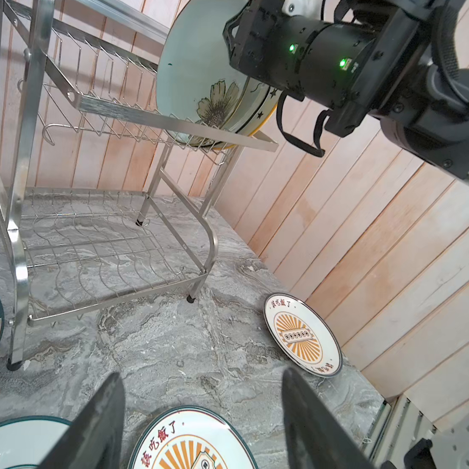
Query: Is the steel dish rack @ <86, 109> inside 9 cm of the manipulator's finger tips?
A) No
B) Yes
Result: A
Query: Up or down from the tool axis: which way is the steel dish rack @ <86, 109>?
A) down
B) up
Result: B
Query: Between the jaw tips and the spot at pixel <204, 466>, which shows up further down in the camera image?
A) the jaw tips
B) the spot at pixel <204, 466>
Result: B
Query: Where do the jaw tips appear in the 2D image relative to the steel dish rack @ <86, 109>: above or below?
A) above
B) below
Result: B
